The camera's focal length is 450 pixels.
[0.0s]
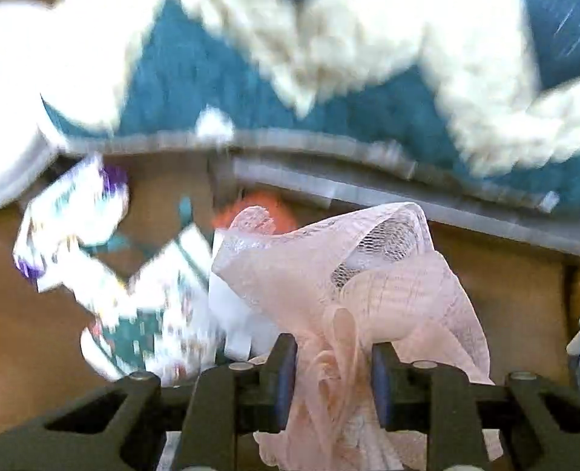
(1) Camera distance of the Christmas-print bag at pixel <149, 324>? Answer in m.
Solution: I'd estimate 0.440 m.
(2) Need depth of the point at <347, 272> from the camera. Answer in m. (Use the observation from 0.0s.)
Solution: 0.162 m, roughly.
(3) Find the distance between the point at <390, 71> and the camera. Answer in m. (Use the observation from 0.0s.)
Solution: Close to 0.244 m.
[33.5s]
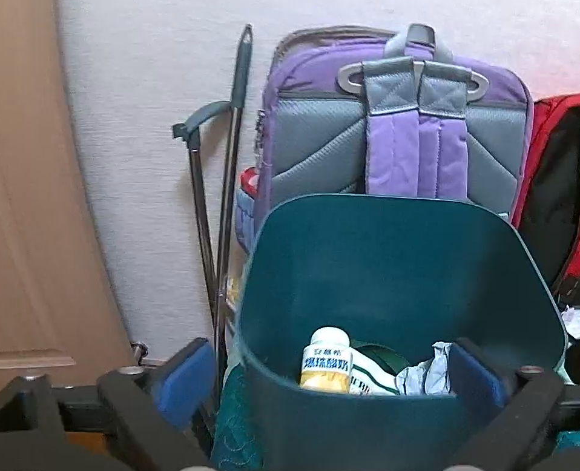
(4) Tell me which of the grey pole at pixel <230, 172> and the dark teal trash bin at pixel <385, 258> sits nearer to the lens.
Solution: The closer one is the dark teal trash bin.
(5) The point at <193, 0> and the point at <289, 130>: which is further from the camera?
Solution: That would be the point at <193, 0>.
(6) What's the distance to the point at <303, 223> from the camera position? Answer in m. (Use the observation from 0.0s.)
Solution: Around 0.543 m.
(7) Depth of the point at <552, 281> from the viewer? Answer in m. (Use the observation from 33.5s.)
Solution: It's 0.618 m away.
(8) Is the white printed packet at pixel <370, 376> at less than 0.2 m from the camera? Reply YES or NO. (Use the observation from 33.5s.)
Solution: NO
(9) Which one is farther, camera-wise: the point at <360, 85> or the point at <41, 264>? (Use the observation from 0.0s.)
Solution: The point at <41, 264> is the farther one.
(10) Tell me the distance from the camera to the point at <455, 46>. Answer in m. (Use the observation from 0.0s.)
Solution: I'd say 0.212 m.
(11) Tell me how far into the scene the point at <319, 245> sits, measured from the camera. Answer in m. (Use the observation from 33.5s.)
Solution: It's about 0.437 m away.
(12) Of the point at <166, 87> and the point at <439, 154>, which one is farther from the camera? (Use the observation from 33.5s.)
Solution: The point at <166, 87>, I'd say.
